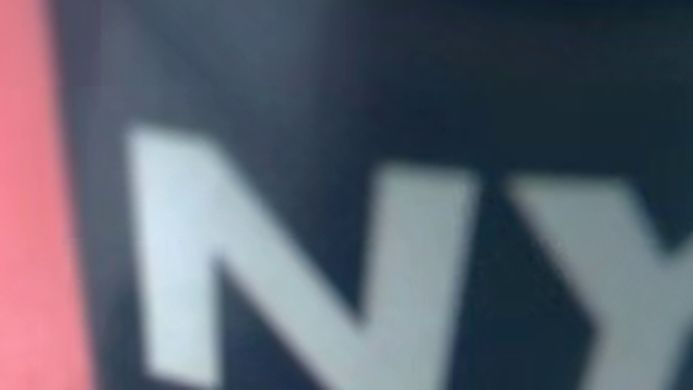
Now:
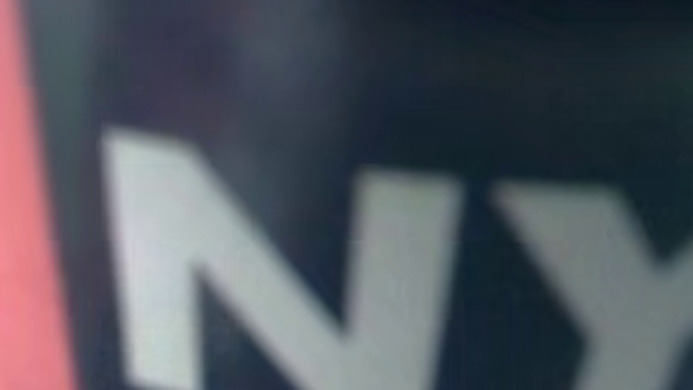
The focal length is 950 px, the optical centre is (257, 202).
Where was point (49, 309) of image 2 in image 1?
moved
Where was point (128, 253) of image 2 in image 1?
moved
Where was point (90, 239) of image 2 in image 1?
moved
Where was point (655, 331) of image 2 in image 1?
moved
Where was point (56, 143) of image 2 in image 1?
moved
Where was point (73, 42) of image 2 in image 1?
moved
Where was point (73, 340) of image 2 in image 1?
moved
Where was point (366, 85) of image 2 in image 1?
moved
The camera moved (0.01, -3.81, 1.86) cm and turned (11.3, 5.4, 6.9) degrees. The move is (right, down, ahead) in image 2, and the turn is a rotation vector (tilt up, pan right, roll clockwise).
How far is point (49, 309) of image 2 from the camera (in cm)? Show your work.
Match in image 1: it moved, so can't triangulate
Estimated depth ≈ 4.7 cm
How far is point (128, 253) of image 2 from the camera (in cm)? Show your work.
Match in image 1: it moved, so can't triangulate
Estimated depth ≈ 4.4 cm
